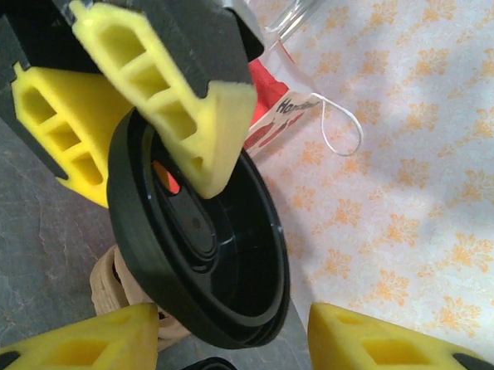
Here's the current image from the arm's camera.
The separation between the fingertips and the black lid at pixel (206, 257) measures 3.2 centimetres.
